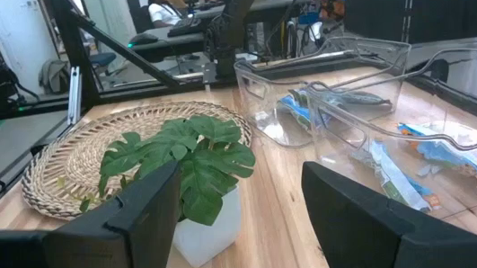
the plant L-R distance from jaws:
left: 25 millimeters
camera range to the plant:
233 millimeters
